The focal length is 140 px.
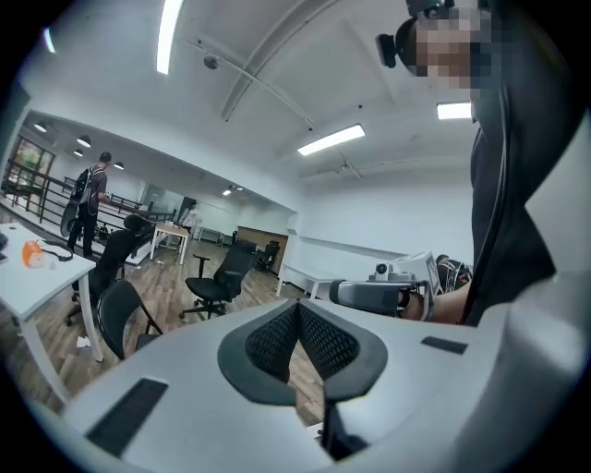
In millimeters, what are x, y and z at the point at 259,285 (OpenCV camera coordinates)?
(-907, 1271, 3263)

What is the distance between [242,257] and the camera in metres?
1.901

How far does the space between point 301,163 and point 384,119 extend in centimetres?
230.4

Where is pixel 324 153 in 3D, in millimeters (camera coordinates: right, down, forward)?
(650, -1805, 2856)

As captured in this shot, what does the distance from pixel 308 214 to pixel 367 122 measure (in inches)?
105.95

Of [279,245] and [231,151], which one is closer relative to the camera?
[231,151]

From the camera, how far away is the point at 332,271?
10.227 ft

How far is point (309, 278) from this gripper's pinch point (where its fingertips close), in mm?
2329

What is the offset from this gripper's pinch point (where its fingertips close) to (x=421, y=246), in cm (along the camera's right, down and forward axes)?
(212.8, 16.0, 177.7)

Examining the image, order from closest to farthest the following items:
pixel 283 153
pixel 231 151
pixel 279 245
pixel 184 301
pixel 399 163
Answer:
pixel 184 301
pixel 399 163
pixel 231 151
pixel 283 153
pixel 279 245

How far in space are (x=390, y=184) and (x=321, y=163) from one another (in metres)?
1.693

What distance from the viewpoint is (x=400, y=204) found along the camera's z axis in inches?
89.89

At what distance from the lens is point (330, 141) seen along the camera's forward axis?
1869 mm

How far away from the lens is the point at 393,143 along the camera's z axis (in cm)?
193.2

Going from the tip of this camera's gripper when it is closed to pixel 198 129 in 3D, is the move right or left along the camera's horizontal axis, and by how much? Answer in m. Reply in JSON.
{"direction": "left", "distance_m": 2.002}

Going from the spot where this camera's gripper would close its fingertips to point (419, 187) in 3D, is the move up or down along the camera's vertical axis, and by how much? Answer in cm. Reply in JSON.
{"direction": "up", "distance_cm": 93.2}

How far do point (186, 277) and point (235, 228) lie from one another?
3.939m

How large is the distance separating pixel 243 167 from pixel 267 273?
332.1 centimetres

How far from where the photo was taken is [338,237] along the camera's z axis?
316.3 cm

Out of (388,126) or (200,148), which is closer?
(388,126)

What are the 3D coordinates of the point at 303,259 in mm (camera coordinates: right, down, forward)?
(215, 722, 3886)

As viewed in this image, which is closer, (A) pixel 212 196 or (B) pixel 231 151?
(B) pixel 231 151

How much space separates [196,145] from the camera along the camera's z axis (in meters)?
2.154

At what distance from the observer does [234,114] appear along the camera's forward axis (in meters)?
2.211

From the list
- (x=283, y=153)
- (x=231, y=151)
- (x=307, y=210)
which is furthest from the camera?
(x=307, y=210)

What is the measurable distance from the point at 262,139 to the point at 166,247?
4.249m

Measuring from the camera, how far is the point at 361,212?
2.858 meters
